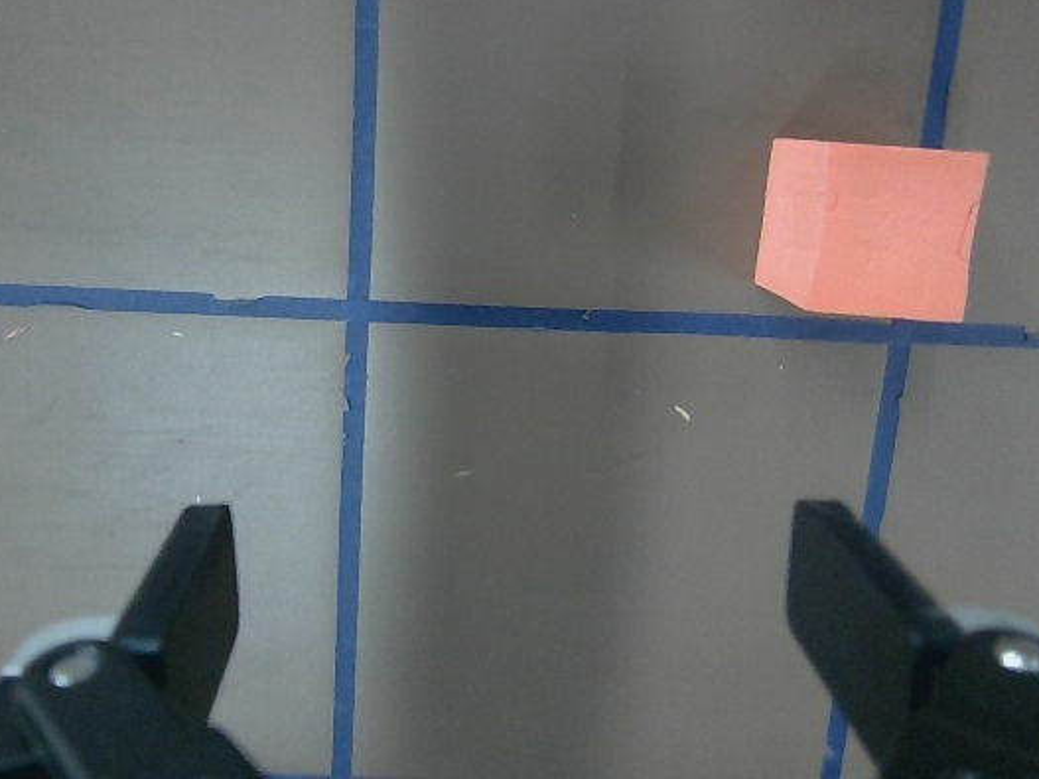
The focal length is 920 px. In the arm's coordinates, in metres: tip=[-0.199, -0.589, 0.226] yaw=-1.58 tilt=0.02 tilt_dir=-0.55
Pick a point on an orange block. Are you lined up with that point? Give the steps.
Orange block: pixel (868, 231)
Spot straight below the gripper: (476, 286)
Offset right in the picture ≈ 0.142 m
Offset up in the picture ≈ 0.028 m
Picture right, in the arm's axes = (cos(yaw), sin(yaw)) = (cos(-1.58), sin(-1.58)) = (-0.009, -1.000)
Picture up, in the arm's axes = (-sin(yaw), cos(yaw)) = (1.000, -0.009)
Move = offset right * picture right + offset up * picture up = 0.142 * (-0.009, -1.000) + 0.028 * (1.000, -0.009) = (0.027, -0.142) m
Target = tip + move = (-0.199, -0.589) + (0.027, -0.142) = (-0.172, -0.731) m
Length of the move = sqrt(0.027^2 + (-0.142)^2) = 0.145 m
Lined up (within 0.02 m)? 0.145 >= 0.02, so no
